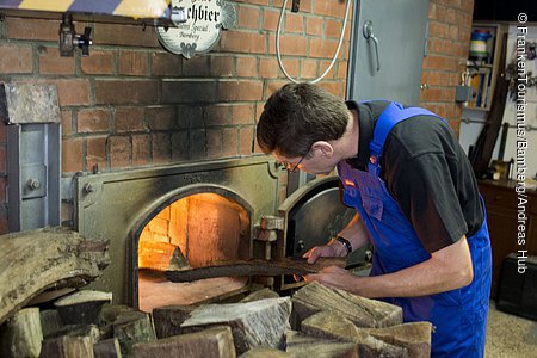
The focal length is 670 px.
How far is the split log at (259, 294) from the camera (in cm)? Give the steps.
Endpoints: (240, 301), (279, 295)
True span ≈ 12.2 cm
Span in pixels = √((279 - 240)² + (301 - 295)²) = 39 px
Distance = focal length × true span / span in pixels = 670 × 12.2 / 39 = 209.6 cm
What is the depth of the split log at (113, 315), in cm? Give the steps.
Endpoints: (130, 307), (101, 336)
True span ≈ 12.2 cm
Span in pixels = √((130 - 101)² + (336 - 307)²) = 41 px
Distance = focal length × true span / span in pixels = 670 × 12.2 / 41 = 199.4 cm
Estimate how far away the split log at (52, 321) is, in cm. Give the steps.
Endpoints: (46, 309), (46, 337)
True span ≈ 7.9 cm
Span in pixels = 337 - 309 = 28 px
Distance = focal length × true span / span in pixels = 670 × 7.9 / 28 = 189.0 cm
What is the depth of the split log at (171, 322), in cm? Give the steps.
Endpoints: (154, 308), (195, 308)
True span ≈ 11.7 cm
Span in pixels = 195 - 154 = 41 px
Distance = focal length × true span / span in pixels = 670 × 11.7 / 41 = 191.2 cm
